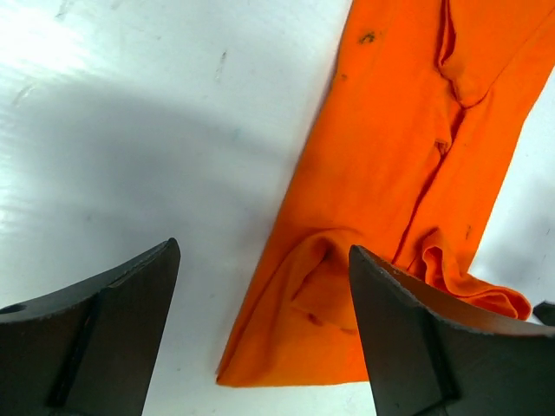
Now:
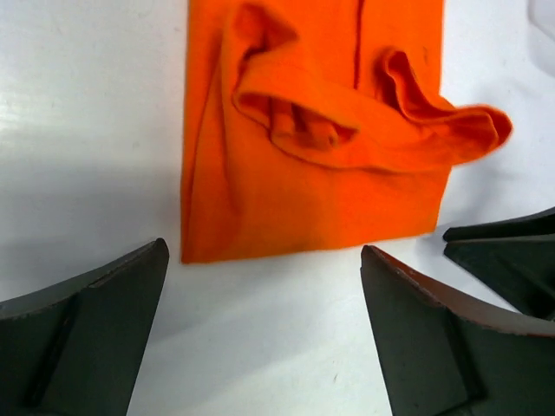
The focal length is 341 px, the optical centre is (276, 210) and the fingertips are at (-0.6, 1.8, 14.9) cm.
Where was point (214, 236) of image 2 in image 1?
[248, 372]
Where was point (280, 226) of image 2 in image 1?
[300, 368]
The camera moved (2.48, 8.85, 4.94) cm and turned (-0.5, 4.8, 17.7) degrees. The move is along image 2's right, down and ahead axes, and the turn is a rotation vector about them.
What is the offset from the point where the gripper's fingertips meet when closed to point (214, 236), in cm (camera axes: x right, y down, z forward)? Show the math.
In image 1: (248, 372)
Lens distortion: small
With the camera's turn undone = (248, 372) rotated by (0.5, -4.8, -17.7) degrees = (270, 374)
Shift in y = 374 − 236 = 138 px
Pixels from centre = 374 − 210 = 164 px
Depth = (focal length × move down − pixels from centre × move ahead) ÷ shift = (341 × 8.85 − 164 × 4.94) ÷ 138 = (3017.85 − 810.16) ÷ 138 = 2207.69 ÷ 138 = 16.0 cm
Right of the camera = (x − centre x) × depth ÷ focal length = (214 − 276) × 16.0 ÷ 341 = -2.9 cm
Down from the camera = (y − centre y) × depth ÷ focal length = (236 − 210) × 16.0 ÷ 341 = 1.2 cm
From the fingertips = (right, down, depth) − fingertips = (-2.9, 1.2, 16.0) − (-0.6, 1.8, 14.9) = (-2.3, -0.6, 1.1) cm
Is that point where the fingertips would close? maybe
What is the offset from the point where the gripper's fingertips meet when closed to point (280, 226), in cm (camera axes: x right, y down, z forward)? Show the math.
In image 1: (300, 368)
Lens distortion: small
With the camera's turn undone = (300, 368) rotated by (0.5, -4.8, -17.7) degrees = (318, 353)
Shift in y = 353 − 226 = 127 px
Pixels from centre = 353 − 210 = 143 px
Depth = (focal length × move down − pixels from centre × move ahead) ÷ shift = (341 × 8.85 − 143 × 4.94) ÷ 127 = (3017.85 − 706.42) ÷ 127 = 2311.43 ÷ 127 = 18.2 cm
Right of the camera = (x − centre x) × depth ÷ focal length = (280 − 276) × 18.2 ÷ 341 = 0.2 cm
Down from the camera = (y − centre y) × depth ÷ focal length = (226 − 210) × 18.2 ÷ 341 = 0.9 cm
From the fingertips = (right, down, depth) − fingertips = (0.2, 0.9, 18.2) − (-0.6, 1.8, 14.9) = (0.8, -0.9, 3.3) cm
Is that point where the fingertips would close? no
